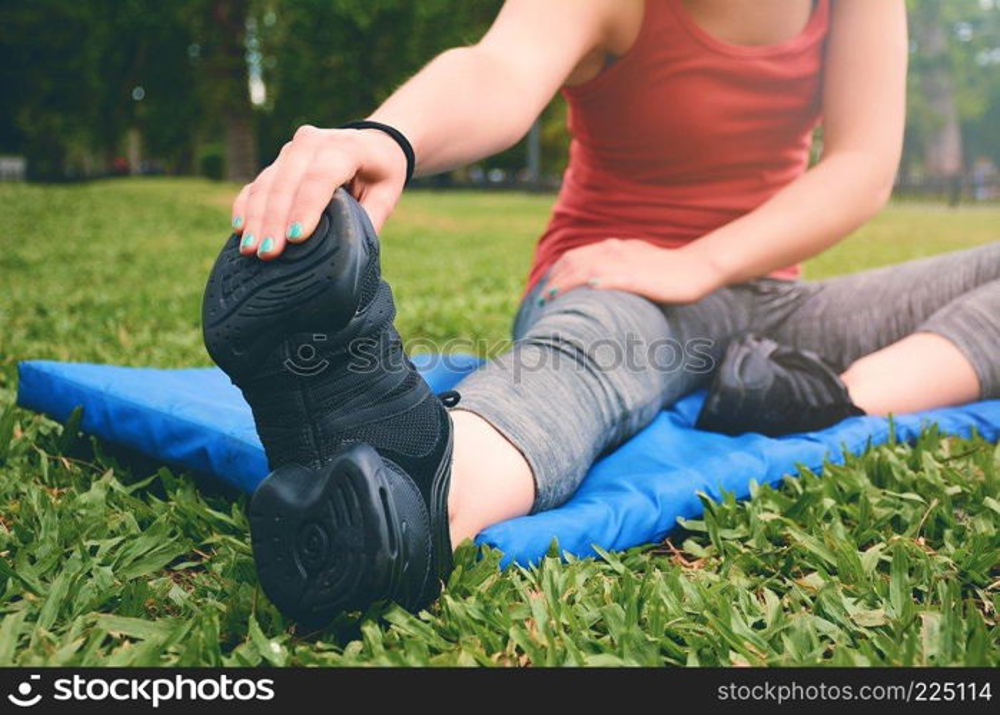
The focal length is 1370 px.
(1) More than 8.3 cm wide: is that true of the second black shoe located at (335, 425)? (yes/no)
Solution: Yes
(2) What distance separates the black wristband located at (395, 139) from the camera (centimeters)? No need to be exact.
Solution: Roughly 88 cm
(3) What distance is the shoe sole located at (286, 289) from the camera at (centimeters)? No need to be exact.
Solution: Roughly 77 cm
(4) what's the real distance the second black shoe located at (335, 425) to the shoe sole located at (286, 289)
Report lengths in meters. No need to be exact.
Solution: Roughly 0.09 m
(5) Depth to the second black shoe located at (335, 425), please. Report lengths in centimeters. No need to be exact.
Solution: Roughly 81 cm
